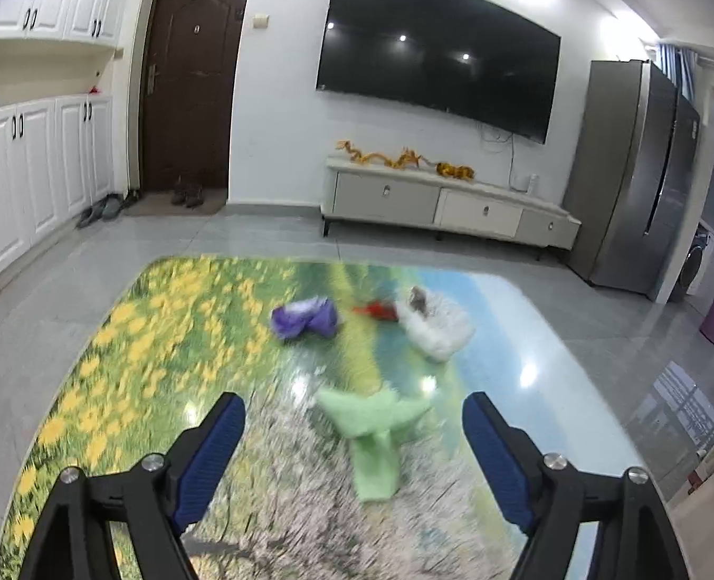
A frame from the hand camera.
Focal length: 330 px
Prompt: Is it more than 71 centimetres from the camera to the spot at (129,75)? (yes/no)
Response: yes

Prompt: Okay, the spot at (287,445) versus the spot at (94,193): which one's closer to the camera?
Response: the spot at (287,445)

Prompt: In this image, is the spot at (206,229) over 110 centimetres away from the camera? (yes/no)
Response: yes

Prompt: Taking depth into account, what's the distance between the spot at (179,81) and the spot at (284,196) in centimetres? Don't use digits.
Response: one hundred forty-five centimetres

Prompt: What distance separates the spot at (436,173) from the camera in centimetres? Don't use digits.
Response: one hundred ninety centimetres

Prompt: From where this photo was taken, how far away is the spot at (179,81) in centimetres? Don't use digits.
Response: one hundred ninety centimetres

